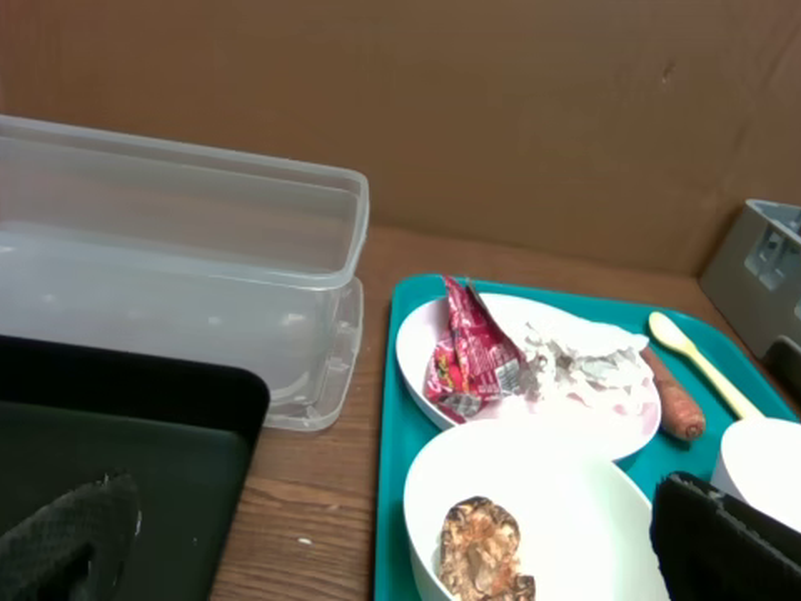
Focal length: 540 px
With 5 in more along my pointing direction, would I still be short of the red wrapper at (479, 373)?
yes
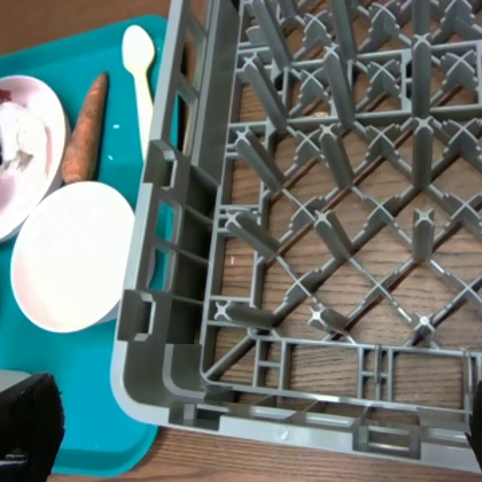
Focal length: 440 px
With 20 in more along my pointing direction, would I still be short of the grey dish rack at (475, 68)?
no
